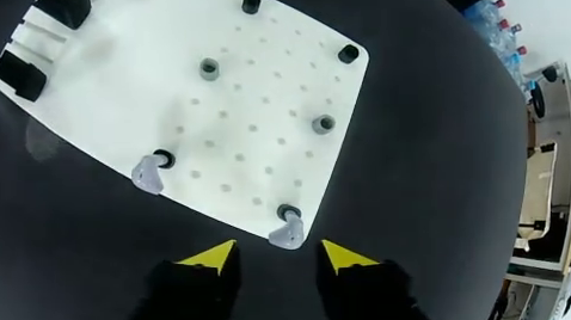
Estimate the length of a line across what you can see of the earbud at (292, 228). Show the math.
Physical size ≈ 1.9 cm
Opposite edges: (279, 247), (301, 218)
Apparent size = √((301 - 279)² + (247 - 218)²) = 36 px
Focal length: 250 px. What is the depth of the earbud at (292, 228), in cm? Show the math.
Depth = focal length × physical size / apparent size = 250 × 1.9 / 36 = 13.2 cm
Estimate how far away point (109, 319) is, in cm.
11.6
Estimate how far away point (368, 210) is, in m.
0.18
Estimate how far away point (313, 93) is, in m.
0.17
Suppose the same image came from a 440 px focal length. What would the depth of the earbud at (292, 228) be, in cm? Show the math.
Depth = focal length × physical size / apparent size = 440 × 1.9 / 36 = 23.2 cm
